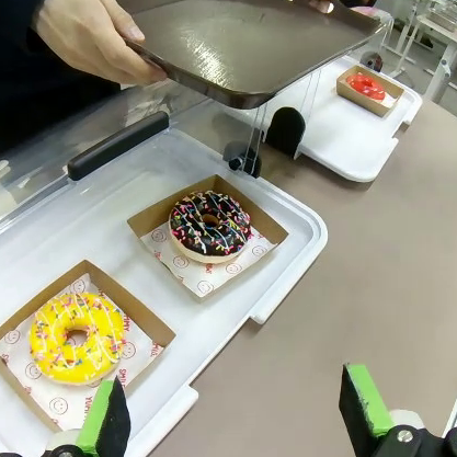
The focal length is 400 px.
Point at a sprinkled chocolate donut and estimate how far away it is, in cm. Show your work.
Location: (208, 223)
Opposite edges: (182, 199), (237, 254)
Size in the image = √((237 − 182)² + (254 − 199)²) = 78 px
Actual size ≈ 9.1 cm
Distance from the camera = focal length × actual size / size in the image = 400 × 9.1 / 78 = 46.7 cm
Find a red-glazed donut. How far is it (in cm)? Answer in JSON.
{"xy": [362, 83], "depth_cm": 74.8}
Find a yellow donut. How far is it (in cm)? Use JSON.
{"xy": [67, 363], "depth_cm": 33.1}
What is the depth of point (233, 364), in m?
0.40
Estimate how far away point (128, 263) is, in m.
0.44
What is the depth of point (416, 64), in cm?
305.9
